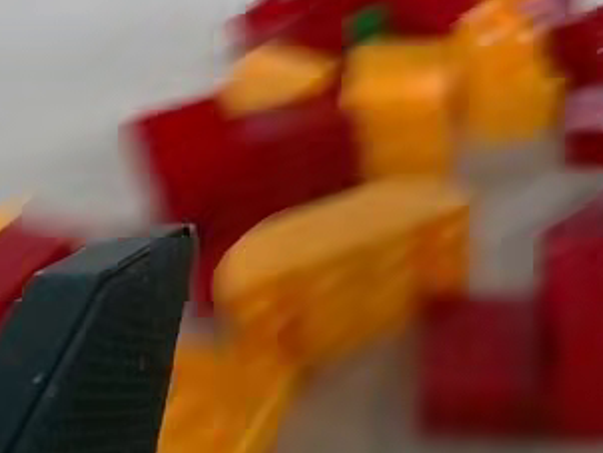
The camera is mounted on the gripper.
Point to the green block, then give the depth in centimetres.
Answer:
column 364, row 26, 27.9 cm
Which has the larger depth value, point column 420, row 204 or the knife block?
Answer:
not found
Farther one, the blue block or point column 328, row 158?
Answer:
not in frame
